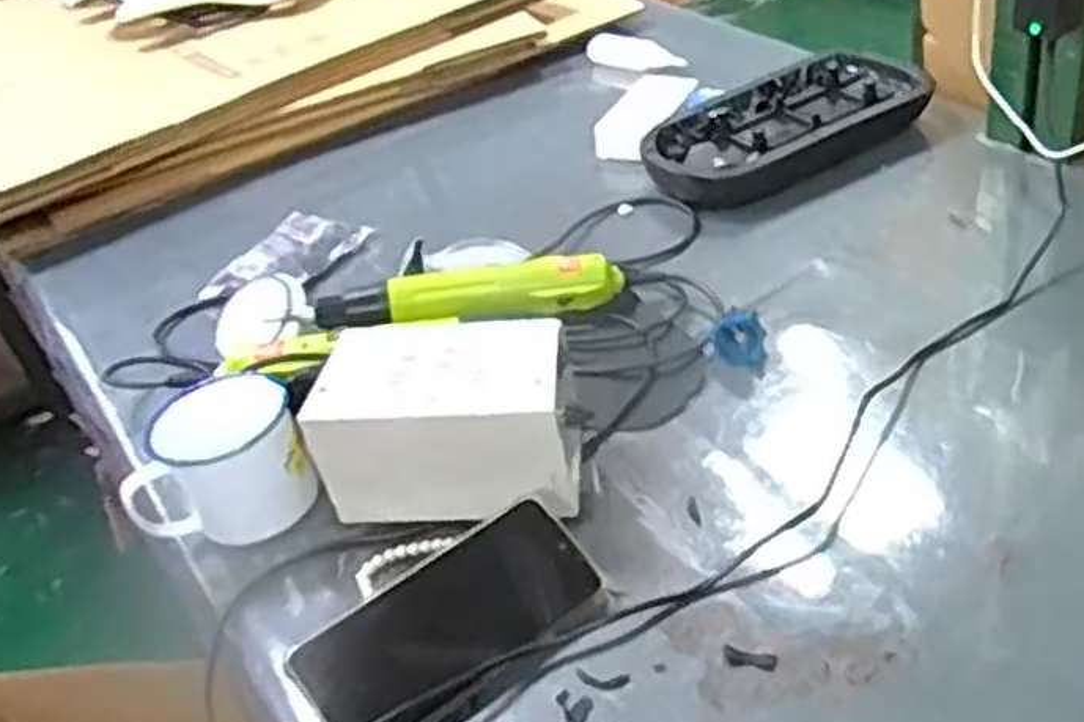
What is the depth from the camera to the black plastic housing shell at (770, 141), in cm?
102.2
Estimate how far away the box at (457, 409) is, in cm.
68.8
